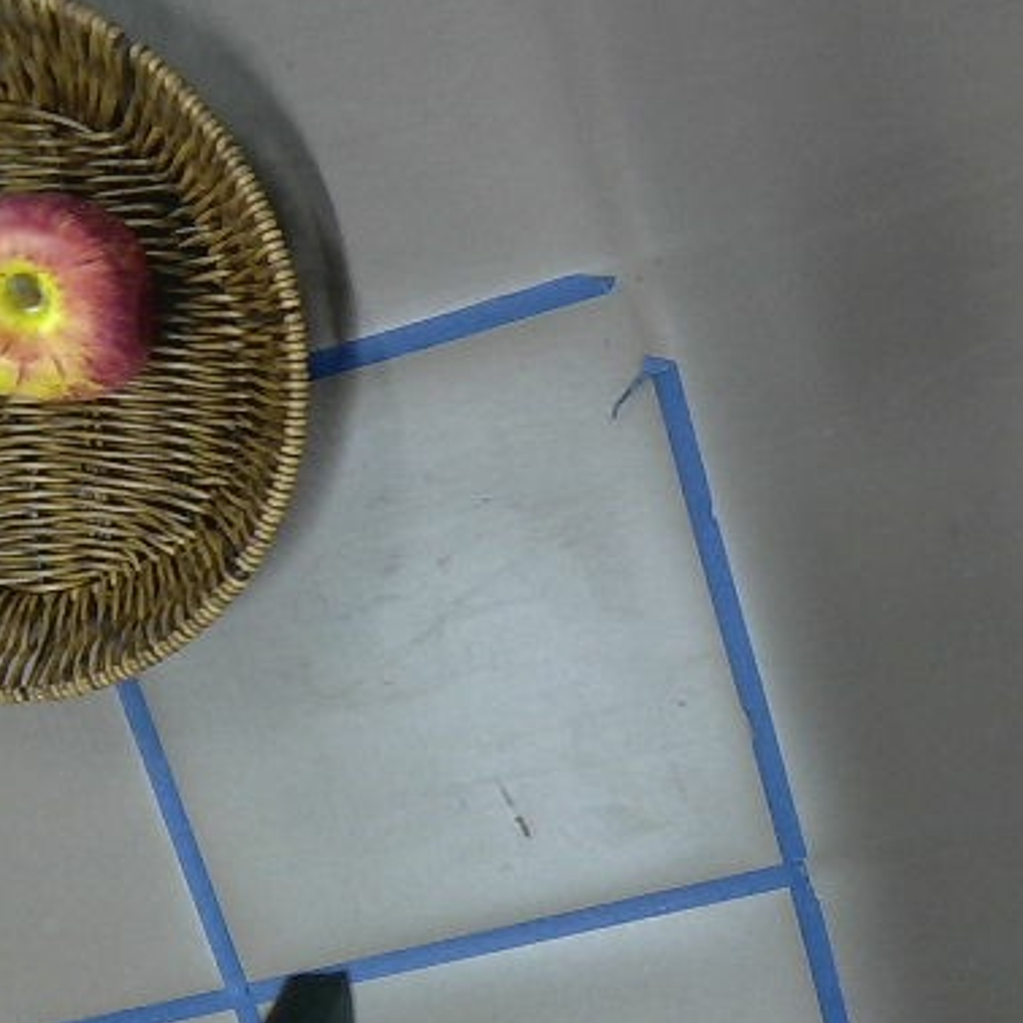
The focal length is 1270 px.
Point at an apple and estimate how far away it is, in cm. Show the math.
Position in the image: (39, 288)
Edges: (41, 193), (41, 399)
Span in pixels = 399 - 193 = 206 px
Actual span ~ 6.5 cm
Depth = focal length * actual span / span in pixels = 1270 * 6.5 / 206 = 40.1 cm
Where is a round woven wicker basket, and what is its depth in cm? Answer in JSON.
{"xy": [55, 545], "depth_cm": 48.2}
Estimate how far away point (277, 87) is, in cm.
44.0
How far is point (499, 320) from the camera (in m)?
0.454
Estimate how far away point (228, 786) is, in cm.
50.6
